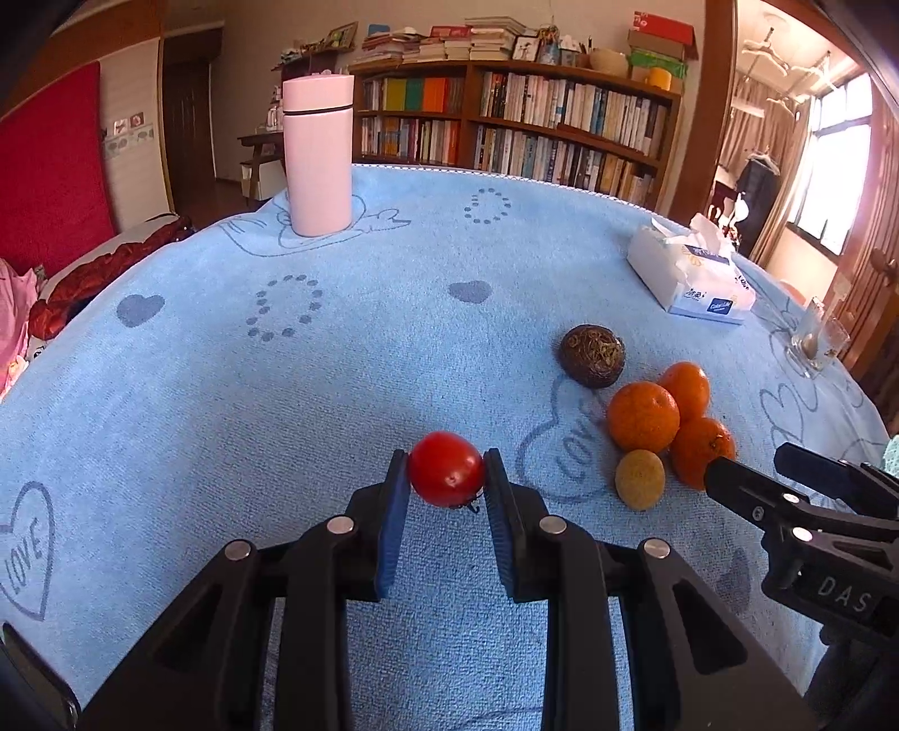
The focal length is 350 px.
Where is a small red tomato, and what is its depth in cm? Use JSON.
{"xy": [444, 463], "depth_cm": 10.7}
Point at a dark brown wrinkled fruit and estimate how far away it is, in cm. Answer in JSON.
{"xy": [591, 351], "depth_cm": 18.0}
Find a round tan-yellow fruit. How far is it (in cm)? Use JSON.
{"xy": [641, 470], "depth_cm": 13.2}
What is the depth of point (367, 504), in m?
0.09
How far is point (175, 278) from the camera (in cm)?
18.2
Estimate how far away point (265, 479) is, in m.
0.13
